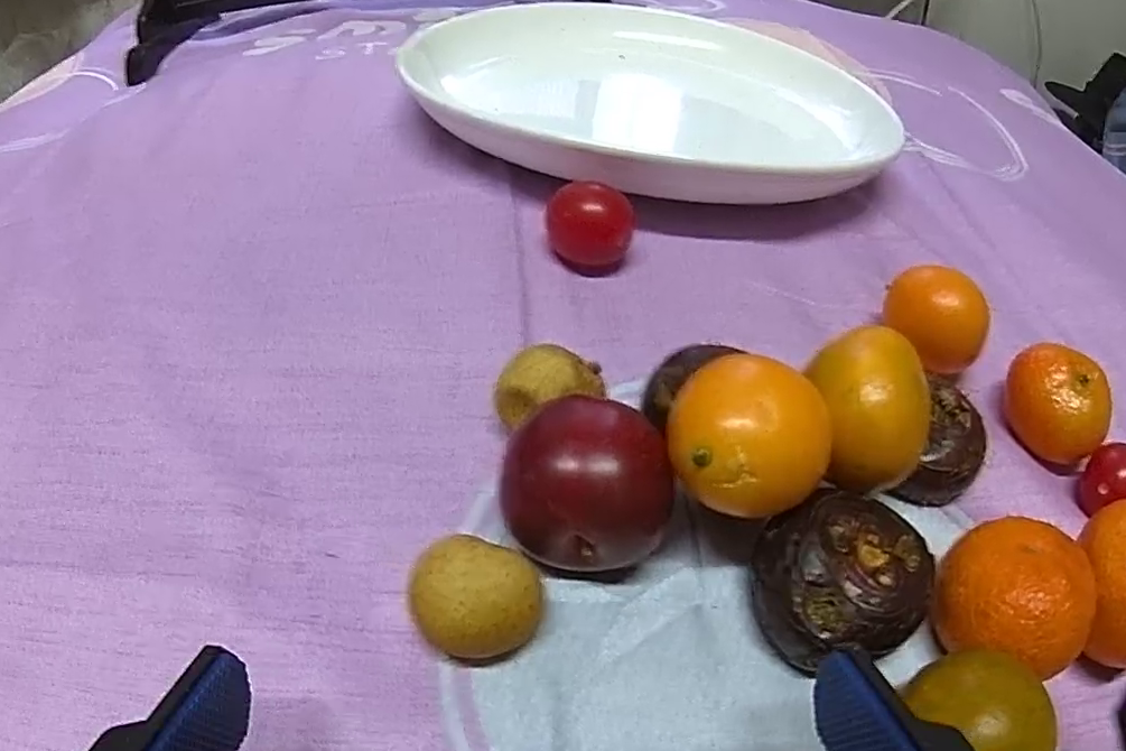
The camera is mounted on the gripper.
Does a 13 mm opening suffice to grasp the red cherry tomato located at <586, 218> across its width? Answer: Nope.
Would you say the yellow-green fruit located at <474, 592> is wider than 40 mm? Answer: Nope.
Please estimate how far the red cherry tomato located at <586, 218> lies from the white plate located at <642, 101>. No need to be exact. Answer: 166 mm.
